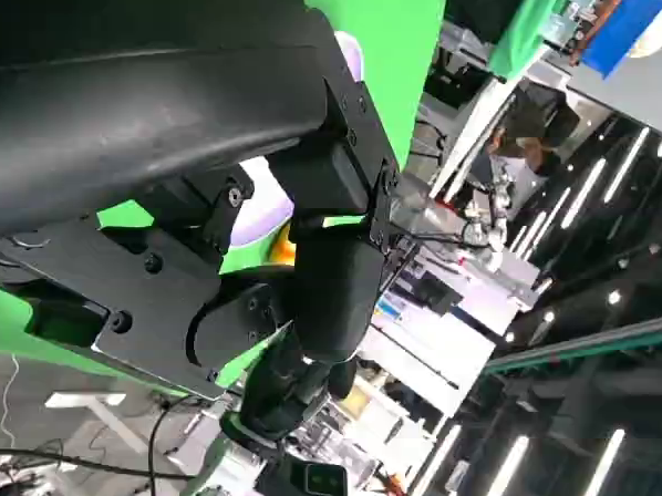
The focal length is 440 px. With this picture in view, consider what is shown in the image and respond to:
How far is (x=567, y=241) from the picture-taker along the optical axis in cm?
570.6

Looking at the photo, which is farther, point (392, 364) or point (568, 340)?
point (568, 340)

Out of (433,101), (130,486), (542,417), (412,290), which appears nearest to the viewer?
(433,101)

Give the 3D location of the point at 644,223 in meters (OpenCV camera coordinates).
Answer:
(3.497, -0.279, 4.771)

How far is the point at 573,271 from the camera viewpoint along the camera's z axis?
551.1 centimetres

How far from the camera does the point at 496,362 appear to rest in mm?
5428

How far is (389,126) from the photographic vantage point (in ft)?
2.23

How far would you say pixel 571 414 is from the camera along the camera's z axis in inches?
162.26

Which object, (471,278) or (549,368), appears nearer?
(471,278)

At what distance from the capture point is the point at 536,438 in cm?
438.1

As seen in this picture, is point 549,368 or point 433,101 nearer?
point 433,101

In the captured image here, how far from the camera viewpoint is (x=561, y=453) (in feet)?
13.07

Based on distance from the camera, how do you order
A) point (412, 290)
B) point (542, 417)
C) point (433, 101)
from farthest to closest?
point (542, 417)
point (412, 290)
point (433, 101)

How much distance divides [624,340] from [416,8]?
14.292 ft

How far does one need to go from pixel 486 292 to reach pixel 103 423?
274.6 centimetres

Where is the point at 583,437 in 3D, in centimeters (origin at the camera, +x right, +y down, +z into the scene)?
(226.3, 170.8, 384.8)

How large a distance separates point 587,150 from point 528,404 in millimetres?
3434

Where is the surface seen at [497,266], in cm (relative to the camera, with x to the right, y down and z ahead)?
(104.8, 11.5, 273.4)

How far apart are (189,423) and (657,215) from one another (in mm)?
5107

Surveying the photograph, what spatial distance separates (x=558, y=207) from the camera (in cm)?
578.0

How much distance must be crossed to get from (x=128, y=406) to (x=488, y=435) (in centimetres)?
434.4

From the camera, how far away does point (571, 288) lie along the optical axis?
209.25 inches

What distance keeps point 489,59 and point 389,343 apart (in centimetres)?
292.4
